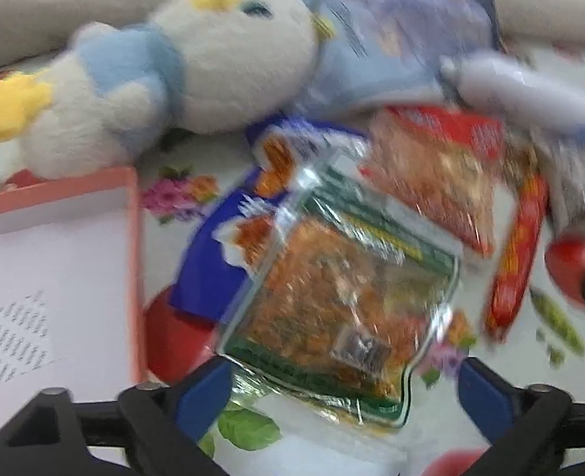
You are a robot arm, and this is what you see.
(1) How far off is the surface at (35, 89) from whoever took this picture?
Solution: 229 millimeters.
(2) Can you tell how far the surface at (208, 13) is from the camera?
Solution: 257 millimeters.
(3) Which has the lower depth value, the surface at (355, 183) or the surface at (583, 121)?
Solution: The surface at (355, 183).
(4) Check whether the distance from the camera to the surface at (246, 29) is below 200 millimeters.
Solution: Nope.
(5) Depth reading at the surface at (391, 63)?
Solution: 343 millimeters.
